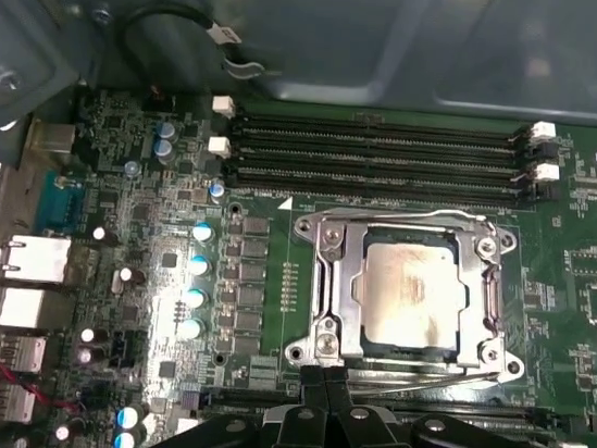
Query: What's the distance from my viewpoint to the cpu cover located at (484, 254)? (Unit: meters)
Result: 0.191 meters
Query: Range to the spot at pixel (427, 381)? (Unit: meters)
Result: 0.182 meters
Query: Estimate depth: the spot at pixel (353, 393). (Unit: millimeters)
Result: 178 millimeters
